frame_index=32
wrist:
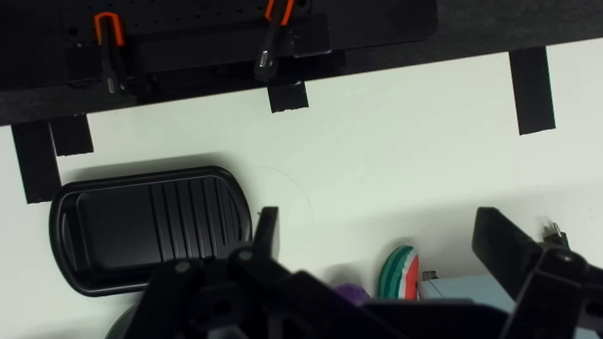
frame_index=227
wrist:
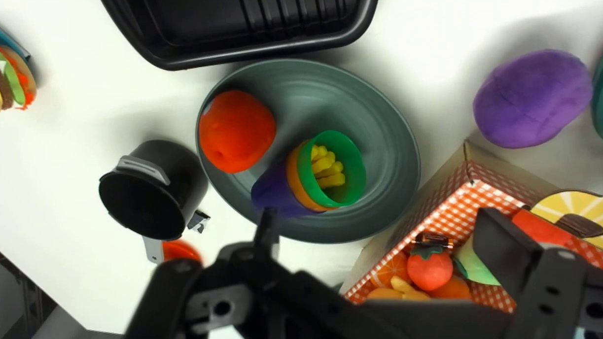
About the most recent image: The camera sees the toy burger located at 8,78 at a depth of 422 millimetres.
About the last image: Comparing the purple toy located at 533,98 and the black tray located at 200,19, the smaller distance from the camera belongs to the purple toy.
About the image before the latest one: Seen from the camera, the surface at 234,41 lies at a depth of 464 millimetres.
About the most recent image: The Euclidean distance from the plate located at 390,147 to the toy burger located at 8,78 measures 441 millimetres.
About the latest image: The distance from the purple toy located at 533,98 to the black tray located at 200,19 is 302 millimetres.
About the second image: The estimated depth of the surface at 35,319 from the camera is 2624 millimetres.
